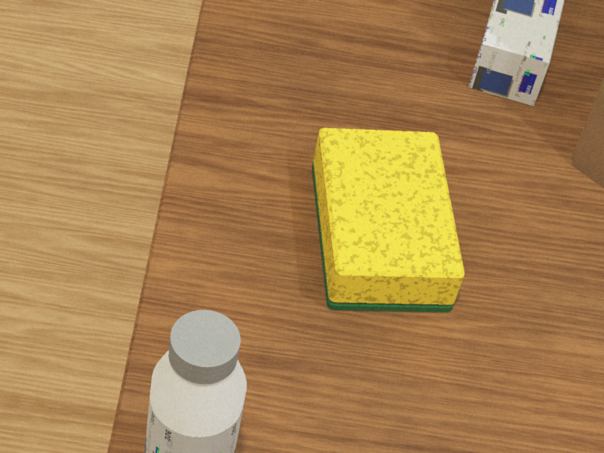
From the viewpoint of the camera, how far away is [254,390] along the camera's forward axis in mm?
712

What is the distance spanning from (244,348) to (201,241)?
75 mm

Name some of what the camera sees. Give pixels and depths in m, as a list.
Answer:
- sponge (385,221): 0.755 m

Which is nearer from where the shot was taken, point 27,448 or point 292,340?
point 292,340

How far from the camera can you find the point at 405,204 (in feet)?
2.51

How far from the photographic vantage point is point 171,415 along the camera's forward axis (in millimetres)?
606

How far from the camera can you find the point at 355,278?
73.2 cm

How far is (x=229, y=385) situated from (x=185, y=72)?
1265 mm

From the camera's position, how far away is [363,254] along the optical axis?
73.8 cm

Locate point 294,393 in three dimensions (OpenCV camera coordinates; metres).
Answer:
(-0.004, 0.086, 0.715)

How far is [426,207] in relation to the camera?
2.513 ft

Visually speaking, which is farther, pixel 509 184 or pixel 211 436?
pixel 509 184

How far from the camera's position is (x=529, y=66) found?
2.815 feet

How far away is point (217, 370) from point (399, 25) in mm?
393

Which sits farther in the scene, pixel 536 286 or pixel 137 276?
pixel 137 276

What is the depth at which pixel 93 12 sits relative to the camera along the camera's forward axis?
1.88m

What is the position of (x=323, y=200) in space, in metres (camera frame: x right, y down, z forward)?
(0.012, -0.014, 0.774)

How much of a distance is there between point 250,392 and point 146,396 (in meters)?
0.05
